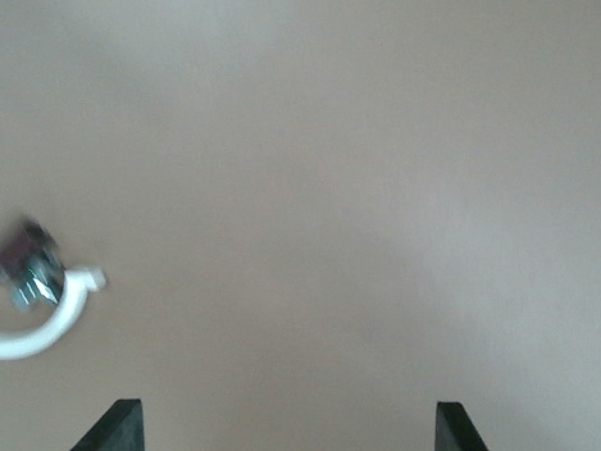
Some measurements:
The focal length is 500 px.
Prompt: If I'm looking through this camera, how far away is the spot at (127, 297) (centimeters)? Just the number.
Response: 51.0

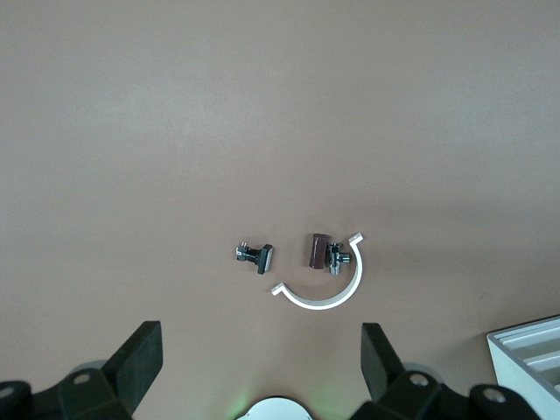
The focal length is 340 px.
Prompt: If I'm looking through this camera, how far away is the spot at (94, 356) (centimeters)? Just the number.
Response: 69.4

